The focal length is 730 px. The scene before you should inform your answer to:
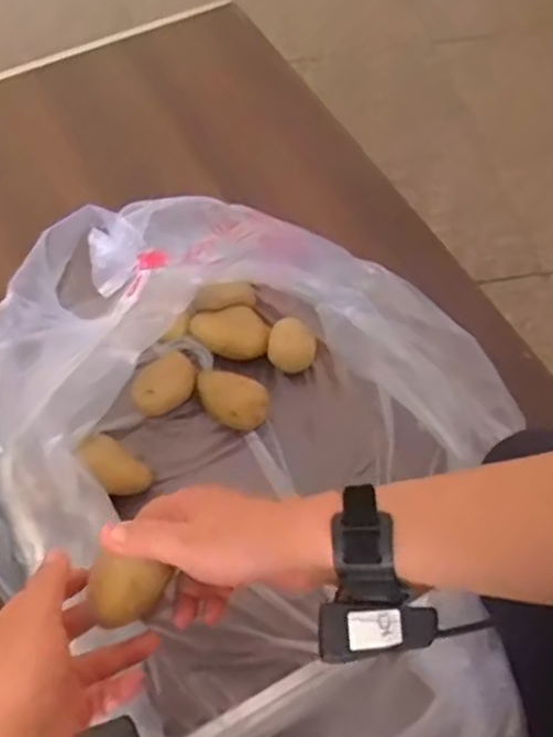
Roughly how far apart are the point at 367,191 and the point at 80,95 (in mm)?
474

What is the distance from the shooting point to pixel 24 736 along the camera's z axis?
387 millimetres

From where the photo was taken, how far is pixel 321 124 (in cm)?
95.6

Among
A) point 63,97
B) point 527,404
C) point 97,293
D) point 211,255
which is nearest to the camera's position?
point 211,255

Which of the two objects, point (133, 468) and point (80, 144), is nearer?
point (133, 468)

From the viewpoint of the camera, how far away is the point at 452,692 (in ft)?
1.77

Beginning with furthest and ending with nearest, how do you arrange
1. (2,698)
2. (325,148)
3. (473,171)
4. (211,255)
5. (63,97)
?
1. (473,171)
2. (63,97)
3. (325,148)
4. (211,255)
5. (2,698)

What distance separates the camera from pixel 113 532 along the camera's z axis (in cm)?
47.3

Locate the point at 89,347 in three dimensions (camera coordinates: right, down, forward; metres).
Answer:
(-0.167, -0.019, 0.655)

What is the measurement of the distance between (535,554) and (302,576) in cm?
13.8

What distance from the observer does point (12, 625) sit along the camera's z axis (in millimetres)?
428

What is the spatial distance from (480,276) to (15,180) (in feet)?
2.40

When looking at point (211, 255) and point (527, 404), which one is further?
point (527, 404)

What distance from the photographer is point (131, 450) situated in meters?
0.74

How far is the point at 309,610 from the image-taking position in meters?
0.64

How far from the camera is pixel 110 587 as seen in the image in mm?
480

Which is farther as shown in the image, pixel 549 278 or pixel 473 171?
pixel 473 171

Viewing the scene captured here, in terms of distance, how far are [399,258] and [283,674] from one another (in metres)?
0.49

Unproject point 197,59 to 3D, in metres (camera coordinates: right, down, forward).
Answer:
(-0.116, -0.455, 1.061)

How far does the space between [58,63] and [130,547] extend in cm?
84.0

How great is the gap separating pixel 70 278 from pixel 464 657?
45.1 cm

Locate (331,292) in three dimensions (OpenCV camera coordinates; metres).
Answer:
(0.050, -0.069, 0.658)

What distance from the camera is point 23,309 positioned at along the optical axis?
21.98 inches
